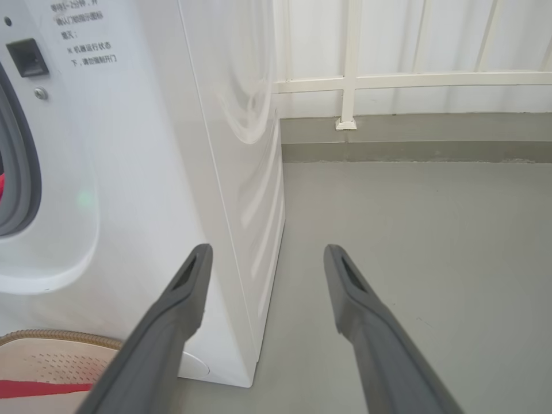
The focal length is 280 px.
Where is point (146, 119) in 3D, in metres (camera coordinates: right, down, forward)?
(-0.081, -0.055, 0.176)

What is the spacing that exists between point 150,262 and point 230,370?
227 mm

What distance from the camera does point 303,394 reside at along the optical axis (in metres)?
0.428

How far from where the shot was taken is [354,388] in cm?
43.1

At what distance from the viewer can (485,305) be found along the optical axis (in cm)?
54.8

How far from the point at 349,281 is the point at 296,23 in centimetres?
116.4

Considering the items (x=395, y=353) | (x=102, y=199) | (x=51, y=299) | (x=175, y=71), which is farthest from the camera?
(x=51, y=299)

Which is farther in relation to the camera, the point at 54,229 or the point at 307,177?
the point at 307,177

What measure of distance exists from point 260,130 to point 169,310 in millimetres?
403

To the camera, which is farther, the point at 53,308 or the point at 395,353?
the point at 53,308

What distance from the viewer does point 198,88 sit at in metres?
0.216

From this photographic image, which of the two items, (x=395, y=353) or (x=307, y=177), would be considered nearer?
(x=395, y=353)

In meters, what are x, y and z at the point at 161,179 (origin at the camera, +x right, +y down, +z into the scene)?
(-0.083, -0.020, 0.201)

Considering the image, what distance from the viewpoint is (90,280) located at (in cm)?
29.3

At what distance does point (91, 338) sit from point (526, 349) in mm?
701

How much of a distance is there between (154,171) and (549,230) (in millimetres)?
920

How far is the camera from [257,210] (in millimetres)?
434

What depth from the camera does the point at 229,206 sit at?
29.6cm

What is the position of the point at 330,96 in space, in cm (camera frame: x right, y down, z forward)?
(21.3, -43.6, 116.7)

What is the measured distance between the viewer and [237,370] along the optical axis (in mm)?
379

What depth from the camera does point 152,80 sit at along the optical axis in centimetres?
16.4

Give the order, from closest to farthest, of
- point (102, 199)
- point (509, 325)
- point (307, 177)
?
1. point (102, 199)
2. point (509, 325)
3. point (307, 177)

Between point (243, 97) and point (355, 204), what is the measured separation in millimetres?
588
